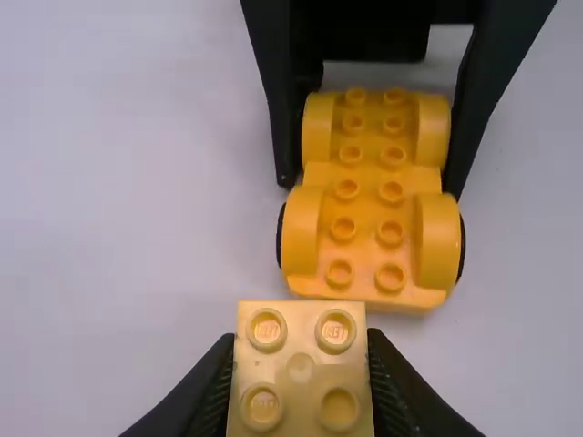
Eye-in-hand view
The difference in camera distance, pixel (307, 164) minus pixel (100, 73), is -7.9 cm.
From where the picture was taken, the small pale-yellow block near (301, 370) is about 8.1 cm away.
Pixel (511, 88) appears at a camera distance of 17.5 cm.
